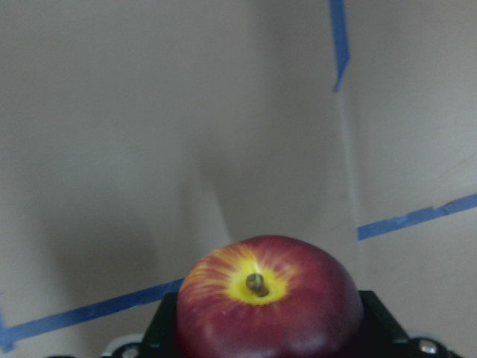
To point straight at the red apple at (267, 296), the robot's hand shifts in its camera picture up.
